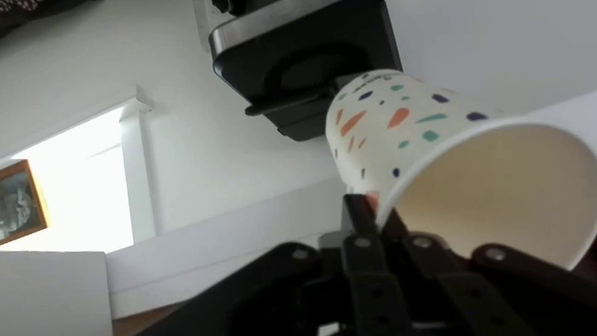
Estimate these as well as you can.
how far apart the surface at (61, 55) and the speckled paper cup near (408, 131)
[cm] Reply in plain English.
The segment joining the surface at (61, 55) and the speckled paper cup near (408, 131) has a length of 93.8 cm.
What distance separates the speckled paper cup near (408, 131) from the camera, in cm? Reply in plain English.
Seen from the camera, the speckled paper cup near (408, 131) lies at a depth of 16.2 cm.
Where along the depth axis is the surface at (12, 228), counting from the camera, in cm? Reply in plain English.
In camera coordinates, the surface at (12, 228) has a depth of 87.2 cm.
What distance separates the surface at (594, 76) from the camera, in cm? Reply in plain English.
In this image, the depth of the surface at (594, 76) is roughly 56.4 cm.
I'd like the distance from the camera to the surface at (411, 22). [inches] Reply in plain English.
The z-distance from the camera to the surface at (411, 22) is 25.9 in.
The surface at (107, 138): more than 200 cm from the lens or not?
No.
